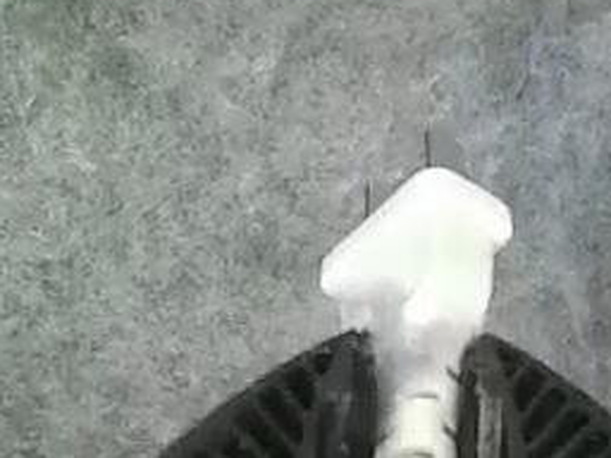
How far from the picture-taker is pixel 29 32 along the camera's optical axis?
25.7 cm

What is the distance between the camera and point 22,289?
265mm

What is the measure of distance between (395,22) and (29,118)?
0.09 metres

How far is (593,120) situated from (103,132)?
0.397 ft

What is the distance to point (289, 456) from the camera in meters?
0.11

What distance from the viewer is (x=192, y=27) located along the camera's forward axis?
0.854ft

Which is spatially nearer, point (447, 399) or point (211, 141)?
point (447, 399)

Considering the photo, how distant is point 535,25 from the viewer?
0.881 feet

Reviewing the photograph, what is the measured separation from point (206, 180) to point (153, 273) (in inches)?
1.00

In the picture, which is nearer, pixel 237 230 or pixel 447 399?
pixel 447 399

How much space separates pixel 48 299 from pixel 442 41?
0.366 feet

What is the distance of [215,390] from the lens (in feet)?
0.90

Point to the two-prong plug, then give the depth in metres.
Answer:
(418,249), 0.133 metres

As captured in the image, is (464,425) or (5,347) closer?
(464,425)

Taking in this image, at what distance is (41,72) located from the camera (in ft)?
0.85

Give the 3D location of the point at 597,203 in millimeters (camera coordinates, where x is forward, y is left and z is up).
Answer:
(277, -77, 6)

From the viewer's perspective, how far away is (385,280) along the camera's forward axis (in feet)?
0.45

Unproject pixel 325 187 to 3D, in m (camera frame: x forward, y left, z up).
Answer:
(0.269, -0.005, 0.010)
